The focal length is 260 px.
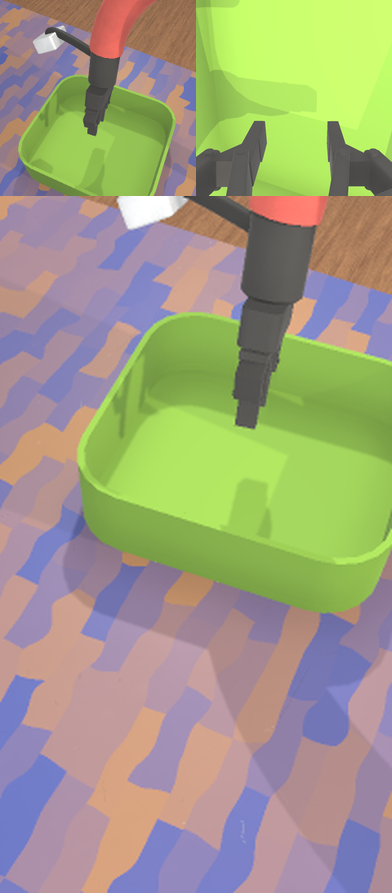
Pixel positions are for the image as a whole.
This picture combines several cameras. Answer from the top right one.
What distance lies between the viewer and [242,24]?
22.3 centimetres

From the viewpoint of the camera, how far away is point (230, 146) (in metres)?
0.30

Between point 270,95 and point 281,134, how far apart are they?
42 mm

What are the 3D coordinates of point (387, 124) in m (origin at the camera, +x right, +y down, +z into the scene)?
(0.076, 0.022, 0.208)

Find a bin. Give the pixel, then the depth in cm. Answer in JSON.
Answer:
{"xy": [322, 74], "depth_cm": 21.3}

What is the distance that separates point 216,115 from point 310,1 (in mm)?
155

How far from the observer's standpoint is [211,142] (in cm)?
28.1

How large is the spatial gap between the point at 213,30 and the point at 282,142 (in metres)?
0.12

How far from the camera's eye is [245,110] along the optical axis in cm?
26.4

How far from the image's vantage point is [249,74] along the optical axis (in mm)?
242

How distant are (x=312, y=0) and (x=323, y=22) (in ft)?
0.06

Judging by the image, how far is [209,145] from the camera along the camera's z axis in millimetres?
281

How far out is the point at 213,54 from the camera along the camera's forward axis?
0.25 meters

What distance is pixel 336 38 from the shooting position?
0.640ft

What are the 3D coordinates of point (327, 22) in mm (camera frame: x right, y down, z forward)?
(25, -56, 193)
